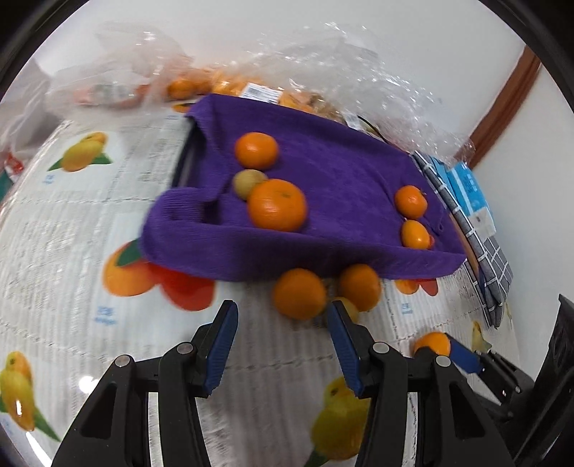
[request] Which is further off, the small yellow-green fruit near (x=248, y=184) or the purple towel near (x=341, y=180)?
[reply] purple towel
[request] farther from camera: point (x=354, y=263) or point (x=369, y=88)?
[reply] point (x=369, y=88)
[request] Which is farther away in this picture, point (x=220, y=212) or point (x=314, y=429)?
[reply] point (x=220, y=212)
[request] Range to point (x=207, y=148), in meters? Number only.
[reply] 0.176
